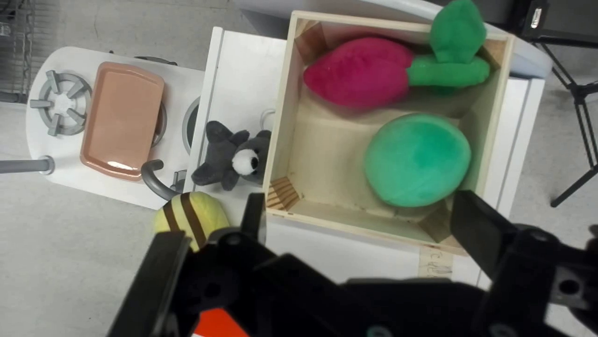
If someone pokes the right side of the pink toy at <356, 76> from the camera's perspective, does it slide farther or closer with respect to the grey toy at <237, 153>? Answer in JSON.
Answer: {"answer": "closer"}
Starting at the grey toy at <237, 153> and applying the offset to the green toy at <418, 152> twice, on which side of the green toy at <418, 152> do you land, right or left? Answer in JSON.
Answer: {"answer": "right"}
